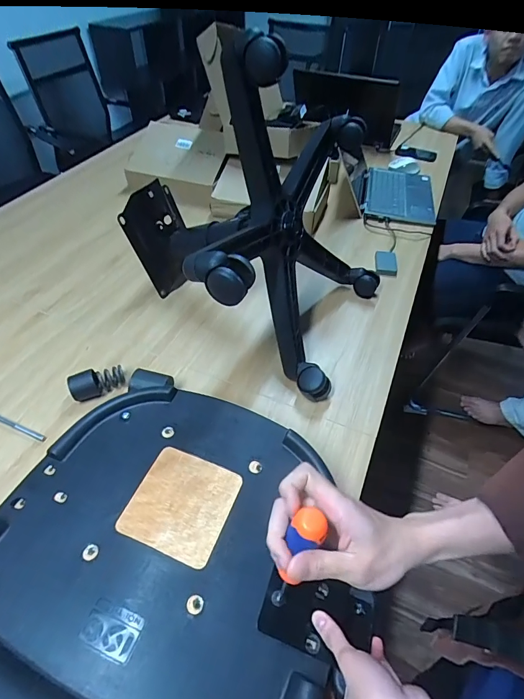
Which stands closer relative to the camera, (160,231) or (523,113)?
(160,231)

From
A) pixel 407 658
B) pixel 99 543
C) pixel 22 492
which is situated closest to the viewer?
pixel 99 543

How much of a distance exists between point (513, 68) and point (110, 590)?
207.4 centimetres

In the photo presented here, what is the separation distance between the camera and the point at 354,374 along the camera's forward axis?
74.8cm

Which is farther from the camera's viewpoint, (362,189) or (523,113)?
(523,113)

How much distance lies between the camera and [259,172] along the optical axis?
24.35 inches

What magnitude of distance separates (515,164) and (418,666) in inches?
80.17

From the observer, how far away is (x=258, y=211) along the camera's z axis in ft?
2.128

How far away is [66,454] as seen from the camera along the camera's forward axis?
1.829 ft

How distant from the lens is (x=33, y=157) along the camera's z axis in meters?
2.026

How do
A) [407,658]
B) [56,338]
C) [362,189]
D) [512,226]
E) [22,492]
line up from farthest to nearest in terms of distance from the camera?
[362,189], [512,226], [407,658], [56,338], [22,492]

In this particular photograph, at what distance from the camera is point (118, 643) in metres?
0.395

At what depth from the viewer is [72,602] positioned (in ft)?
1.379

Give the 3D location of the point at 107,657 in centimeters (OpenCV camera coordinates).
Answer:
(-15.6, 31.1, 38.7)

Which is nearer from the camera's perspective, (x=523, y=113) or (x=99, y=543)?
(x=99, y=543)

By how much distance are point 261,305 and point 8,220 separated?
2.875 feet

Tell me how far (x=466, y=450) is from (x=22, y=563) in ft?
5.121

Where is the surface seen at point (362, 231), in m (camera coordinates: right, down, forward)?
(0.294, -0.345, 1.120)

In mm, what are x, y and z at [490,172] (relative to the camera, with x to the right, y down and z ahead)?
(1089, -844, 1819)

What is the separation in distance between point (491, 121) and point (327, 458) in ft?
5.793

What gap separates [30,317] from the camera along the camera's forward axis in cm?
84.5

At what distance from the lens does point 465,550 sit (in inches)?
13.09

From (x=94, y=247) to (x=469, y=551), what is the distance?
1.016 m
